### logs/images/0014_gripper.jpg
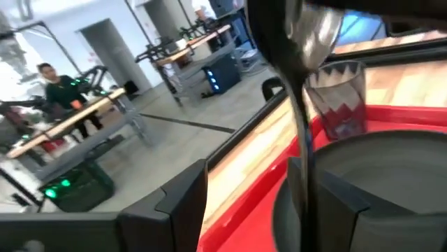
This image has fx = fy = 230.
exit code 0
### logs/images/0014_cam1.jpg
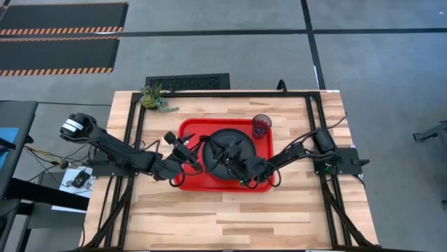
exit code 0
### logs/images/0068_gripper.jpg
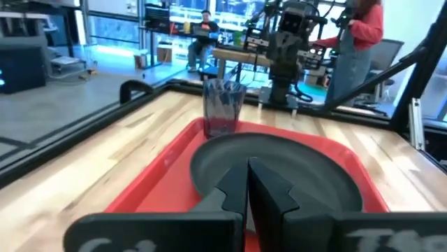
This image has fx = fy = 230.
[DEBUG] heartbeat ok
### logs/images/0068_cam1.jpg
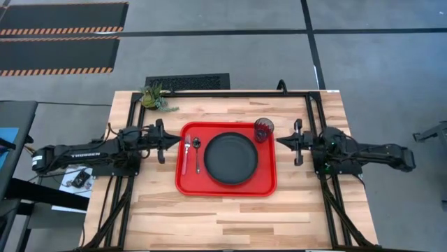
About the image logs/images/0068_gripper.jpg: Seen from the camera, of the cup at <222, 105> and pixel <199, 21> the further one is pixel <199, 21>.
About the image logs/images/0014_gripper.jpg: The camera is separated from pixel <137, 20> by 4.87 m.
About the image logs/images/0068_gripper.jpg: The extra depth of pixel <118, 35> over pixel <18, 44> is 1.87 m.
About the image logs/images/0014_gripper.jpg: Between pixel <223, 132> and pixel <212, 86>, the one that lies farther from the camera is pixel <212, 86>.
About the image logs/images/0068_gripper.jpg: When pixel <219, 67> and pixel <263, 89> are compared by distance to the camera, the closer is pixel <263, 89>.
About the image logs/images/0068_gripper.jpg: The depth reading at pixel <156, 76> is 3.95 m.
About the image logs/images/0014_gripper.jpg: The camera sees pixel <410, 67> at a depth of 0.50 m.
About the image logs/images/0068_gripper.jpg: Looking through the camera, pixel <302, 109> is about 0.72 m away.
